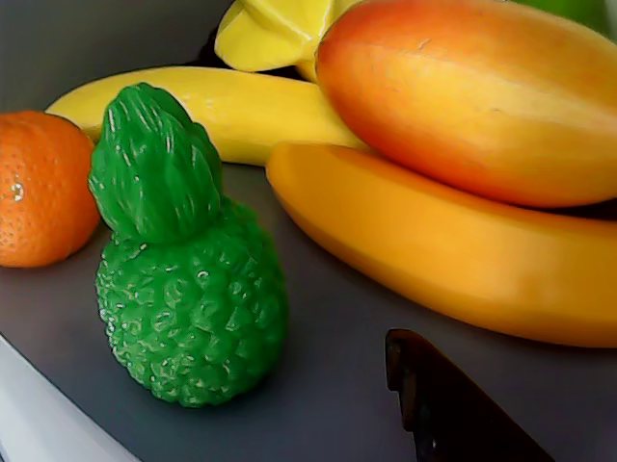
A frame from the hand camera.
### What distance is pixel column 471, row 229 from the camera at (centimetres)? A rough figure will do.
15 cm

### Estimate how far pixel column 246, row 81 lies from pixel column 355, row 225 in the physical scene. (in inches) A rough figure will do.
4 in

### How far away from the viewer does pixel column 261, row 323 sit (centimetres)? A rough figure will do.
13 cm

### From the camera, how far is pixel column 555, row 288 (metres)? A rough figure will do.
0.14 m

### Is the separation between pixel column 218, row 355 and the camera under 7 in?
yes

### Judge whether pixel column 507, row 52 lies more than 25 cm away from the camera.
no

